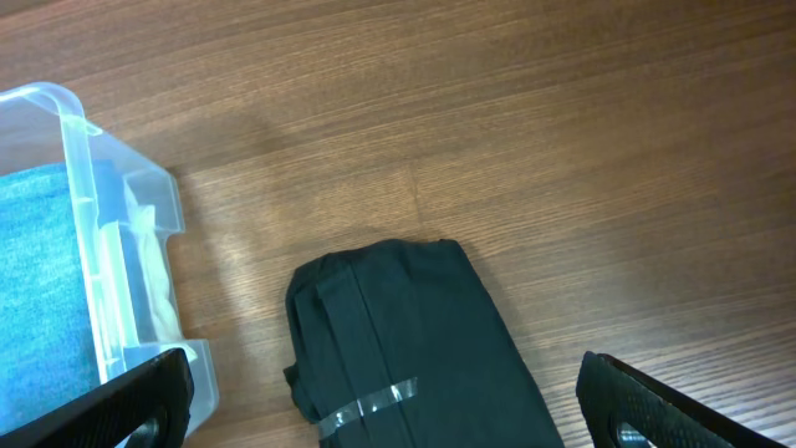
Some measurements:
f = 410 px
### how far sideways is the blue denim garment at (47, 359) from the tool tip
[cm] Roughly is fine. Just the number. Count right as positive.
-24

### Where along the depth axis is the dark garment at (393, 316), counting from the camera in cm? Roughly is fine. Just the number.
31

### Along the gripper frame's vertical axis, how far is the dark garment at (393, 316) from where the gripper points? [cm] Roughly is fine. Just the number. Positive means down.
13

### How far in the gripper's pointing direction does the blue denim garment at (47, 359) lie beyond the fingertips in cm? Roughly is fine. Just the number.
13

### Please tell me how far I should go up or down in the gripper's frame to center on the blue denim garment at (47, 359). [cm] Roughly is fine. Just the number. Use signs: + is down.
13

